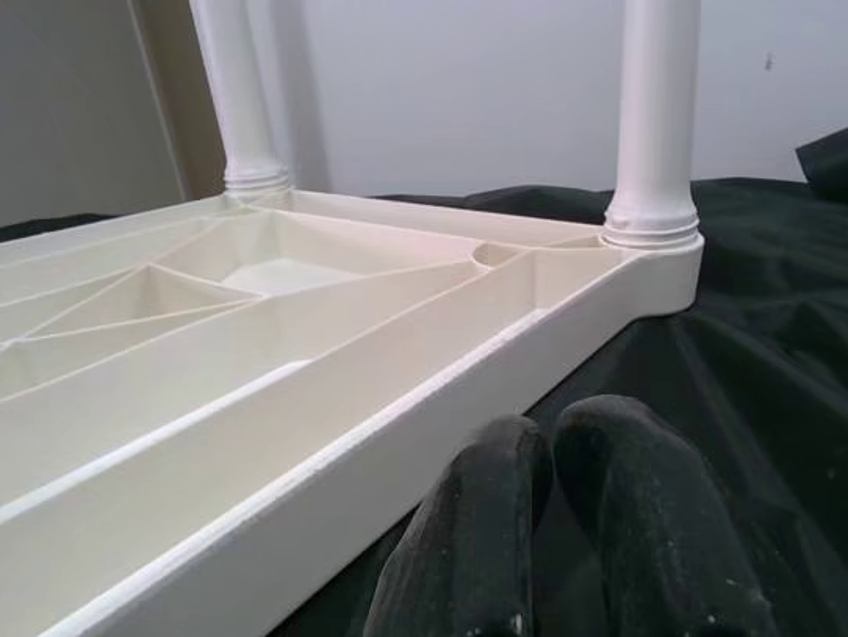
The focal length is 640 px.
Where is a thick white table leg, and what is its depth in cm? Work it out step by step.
Pixel: (255, 171)
Endpoints: (212, 100), (261, 91)
Span in pixels = sqrt((261 - 212)**2 + (100 - 91)**2) = 50 px
Actual span ~ 3.9 cm
Depth = focal length * actual span / span in pixels = 640 * 3.9 / 50 = 49.9 cm
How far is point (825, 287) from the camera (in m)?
0.280
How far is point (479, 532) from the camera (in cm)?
6.3
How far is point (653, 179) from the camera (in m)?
0.290
